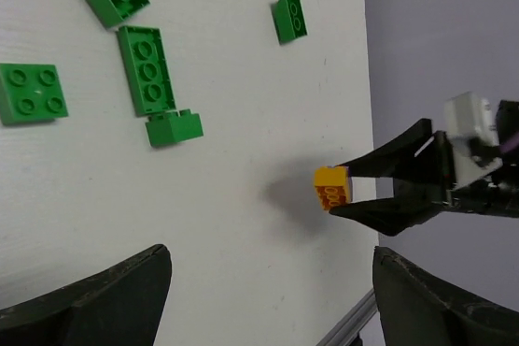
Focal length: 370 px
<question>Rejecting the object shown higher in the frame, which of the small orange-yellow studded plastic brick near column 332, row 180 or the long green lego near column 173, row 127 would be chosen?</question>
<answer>The small orange-yellow studded plastic brick</answer>
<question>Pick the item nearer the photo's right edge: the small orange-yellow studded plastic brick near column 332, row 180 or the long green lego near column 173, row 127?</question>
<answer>The small orange-yellow studded plastic brick</answer>
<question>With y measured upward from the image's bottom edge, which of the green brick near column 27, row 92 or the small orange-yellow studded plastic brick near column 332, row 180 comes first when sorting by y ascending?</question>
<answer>The small orange-yellow studded plastic brick</answer>
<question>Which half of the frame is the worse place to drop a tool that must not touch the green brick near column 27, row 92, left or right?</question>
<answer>Left</answer>
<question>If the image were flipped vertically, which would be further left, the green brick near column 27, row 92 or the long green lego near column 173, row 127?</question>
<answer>The green brick</answer>
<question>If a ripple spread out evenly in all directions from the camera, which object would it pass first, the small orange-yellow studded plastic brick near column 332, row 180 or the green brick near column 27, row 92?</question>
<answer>The green brick</answer>
